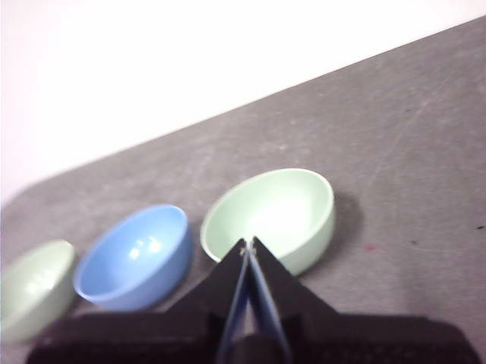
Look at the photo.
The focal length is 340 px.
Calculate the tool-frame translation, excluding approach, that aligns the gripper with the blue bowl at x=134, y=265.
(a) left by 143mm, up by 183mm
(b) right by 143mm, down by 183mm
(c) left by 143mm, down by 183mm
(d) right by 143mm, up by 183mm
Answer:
c
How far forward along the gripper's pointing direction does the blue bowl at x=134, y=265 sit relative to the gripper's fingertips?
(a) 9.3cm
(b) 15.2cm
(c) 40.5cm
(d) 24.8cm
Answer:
d
